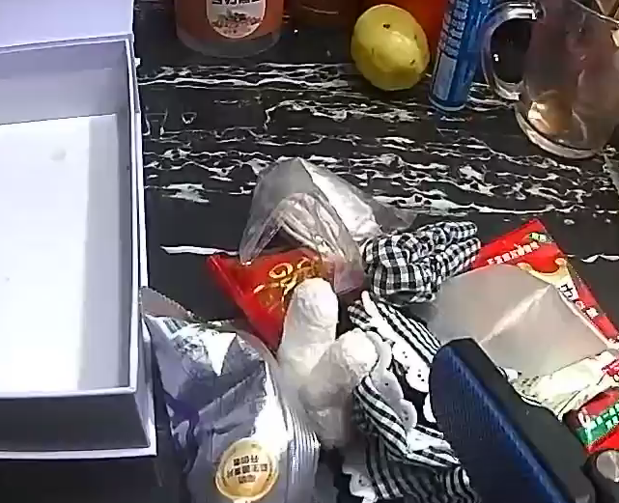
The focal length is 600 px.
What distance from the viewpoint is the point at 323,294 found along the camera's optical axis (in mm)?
220

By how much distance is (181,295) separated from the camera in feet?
0.920

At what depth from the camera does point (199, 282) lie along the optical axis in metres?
0.287

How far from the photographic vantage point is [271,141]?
0.356m

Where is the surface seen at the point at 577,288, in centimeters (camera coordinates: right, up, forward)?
(14.5, -2.3, 29.6)

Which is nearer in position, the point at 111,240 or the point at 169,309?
the point at 169,309

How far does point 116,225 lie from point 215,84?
141mm

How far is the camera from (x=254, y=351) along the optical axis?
8.43 inches

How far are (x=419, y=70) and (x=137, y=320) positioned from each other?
0.850 feet

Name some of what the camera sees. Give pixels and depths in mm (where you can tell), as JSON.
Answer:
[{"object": "black tabletop", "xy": [375, 131], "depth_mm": 372}, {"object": "silver foil pouch", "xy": [249, 461], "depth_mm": 187}, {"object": "glass mug", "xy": [568, 64]}, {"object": "red snack packet", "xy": [568, 304], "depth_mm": 215}, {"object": "yellow-green fruit", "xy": [390, 45], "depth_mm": 364}, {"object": "clear plastic bag", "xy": [306, 209]}]

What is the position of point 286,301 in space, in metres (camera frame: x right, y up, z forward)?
(-0.009, -0.021, 0.249)

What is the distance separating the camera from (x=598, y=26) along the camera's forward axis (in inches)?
11.61

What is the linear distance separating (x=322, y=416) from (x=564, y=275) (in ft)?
0.536

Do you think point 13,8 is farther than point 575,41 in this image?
Yes

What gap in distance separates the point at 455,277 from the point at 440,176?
9.9 centimetres

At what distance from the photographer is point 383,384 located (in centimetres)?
19.8

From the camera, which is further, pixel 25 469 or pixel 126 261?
pixel 126 261

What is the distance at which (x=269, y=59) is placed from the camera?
1.356 ft
